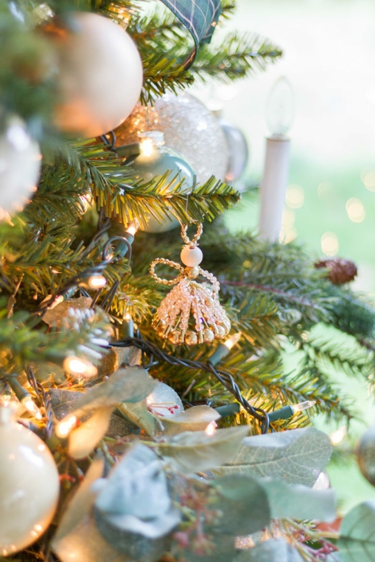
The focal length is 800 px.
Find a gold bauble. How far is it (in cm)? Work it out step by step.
Position in the image: (95, 76)
Edges: (90, 136), (101, 16)
Size in pixels = √((101 - 90)² + (136 - 16)²) = 121 px
Actual size ≈ 6.6 cm
Depth = focal length × actual size / size in pixels = 800 × 6.6 / 121 = 43.6 cm
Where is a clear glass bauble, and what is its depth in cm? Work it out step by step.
Position in the image: (182, 133)
Edges: (135, 107), (227, 155)
Size in pixels = √((227 - 135)² + (155 - 107)²) = 104 px
Actual size ≈ 8.0 cm
Depth = focal length × actual size / size in pixels = 800 × 8.0 / 104 = 61.5 cm
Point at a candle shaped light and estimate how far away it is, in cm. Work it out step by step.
Position in the image: (276, 159)
Edges: (269, 240), (284, 76)
Size in pixels = √((284 - 269)² + (240 - 76)²) = 165 px
Actual size ≈ 16.5 cm
Depth = focal length × actual size / size in pixels = 800 × 16.5 / 165 = 80.0 cm
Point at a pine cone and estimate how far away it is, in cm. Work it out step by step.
Position in the image: (338, 270)
Edges: (315, 263), (355, 275)
Size in pixels = √((355 - 315)² + (275 - 263)²) = 42 px
Actual size ≈ 3.9 cm
Depth = focal length × actual size / size in pixels = 800 × 3.9 / 42 = 74.3 cm
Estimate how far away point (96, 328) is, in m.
0.423
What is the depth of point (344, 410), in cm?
61.2
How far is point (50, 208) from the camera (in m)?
0.495
